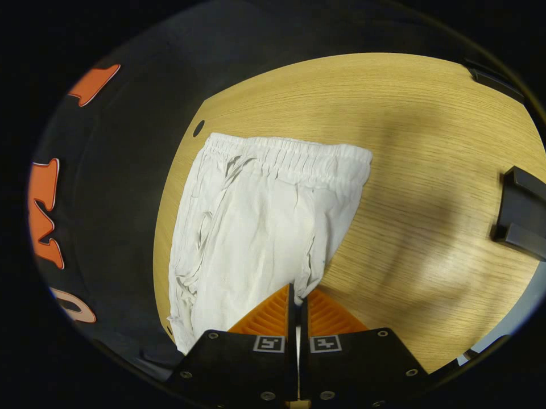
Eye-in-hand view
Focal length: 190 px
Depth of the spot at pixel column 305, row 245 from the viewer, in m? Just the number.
0.141

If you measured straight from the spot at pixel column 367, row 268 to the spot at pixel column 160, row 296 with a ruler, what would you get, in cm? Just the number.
70.0

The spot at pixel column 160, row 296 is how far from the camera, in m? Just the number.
0.493

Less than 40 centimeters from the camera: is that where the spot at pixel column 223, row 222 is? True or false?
True.

